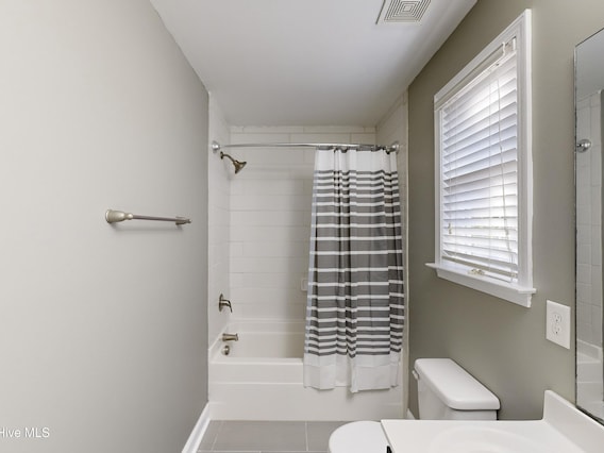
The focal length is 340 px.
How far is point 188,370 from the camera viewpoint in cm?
201

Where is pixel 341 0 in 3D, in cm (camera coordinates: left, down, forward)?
(-17, -95, 146)

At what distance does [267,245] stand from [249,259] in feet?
0.74

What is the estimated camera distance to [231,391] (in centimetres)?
248

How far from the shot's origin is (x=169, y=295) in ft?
5.59

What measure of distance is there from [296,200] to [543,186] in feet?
7.66

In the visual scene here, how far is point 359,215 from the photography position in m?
2.52

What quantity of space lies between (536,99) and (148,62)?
1504mm

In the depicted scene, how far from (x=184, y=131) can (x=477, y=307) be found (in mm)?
1742

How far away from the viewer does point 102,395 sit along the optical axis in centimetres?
113

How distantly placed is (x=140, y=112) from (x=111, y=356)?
3.07 feet

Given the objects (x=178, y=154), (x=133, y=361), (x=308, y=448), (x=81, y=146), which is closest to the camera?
(x=81, y=146)

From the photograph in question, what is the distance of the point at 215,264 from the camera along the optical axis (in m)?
2.65

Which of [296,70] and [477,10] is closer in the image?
[477,10]

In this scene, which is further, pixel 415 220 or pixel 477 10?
pixel 415 220

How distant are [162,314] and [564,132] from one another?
1709mm

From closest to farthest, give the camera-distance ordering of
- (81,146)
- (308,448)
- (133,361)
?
(81,146), (133,361), (308,448)

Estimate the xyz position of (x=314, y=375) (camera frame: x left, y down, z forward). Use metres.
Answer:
(-0.09, 1.08, 2.49)

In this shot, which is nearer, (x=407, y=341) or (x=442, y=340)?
(x=442, y=340)

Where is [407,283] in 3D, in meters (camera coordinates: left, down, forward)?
(-0.75, 0.41, 2.48)

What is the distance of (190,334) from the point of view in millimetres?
2042

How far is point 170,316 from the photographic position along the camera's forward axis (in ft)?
5.65

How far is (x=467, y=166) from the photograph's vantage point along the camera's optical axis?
1.65 m
